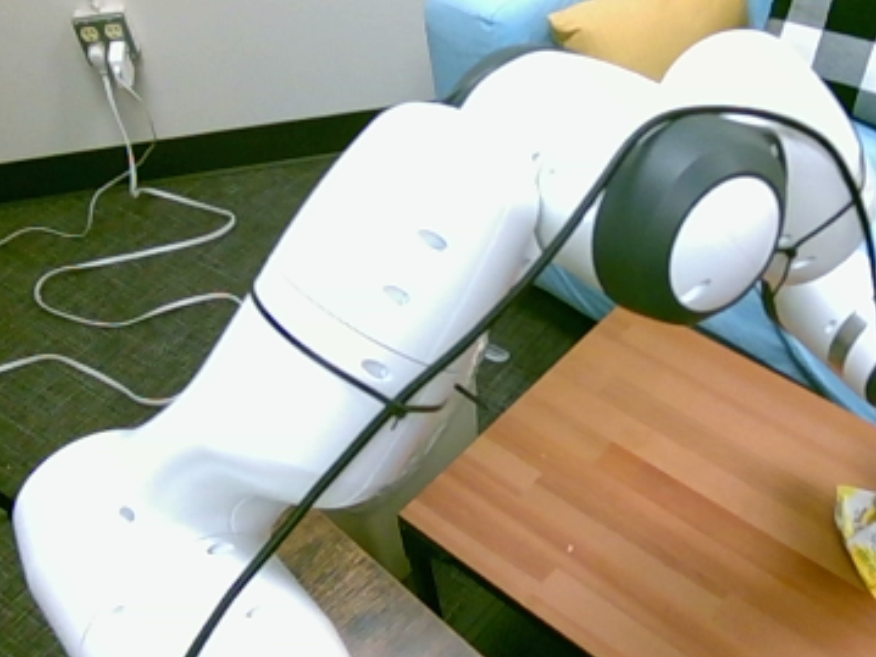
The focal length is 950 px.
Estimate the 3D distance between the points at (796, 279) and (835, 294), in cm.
19.6
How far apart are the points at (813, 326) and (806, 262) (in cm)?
22.3
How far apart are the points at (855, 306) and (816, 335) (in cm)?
4.2
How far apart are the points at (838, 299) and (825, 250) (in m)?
0.22
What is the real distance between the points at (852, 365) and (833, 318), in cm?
4.2
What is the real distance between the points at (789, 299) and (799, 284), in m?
0.20
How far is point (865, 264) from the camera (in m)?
0.80
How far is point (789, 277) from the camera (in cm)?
60.4
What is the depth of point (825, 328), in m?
0.79
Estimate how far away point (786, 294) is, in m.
0.81
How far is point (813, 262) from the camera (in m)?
0.59
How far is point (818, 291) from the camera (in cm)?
79.6
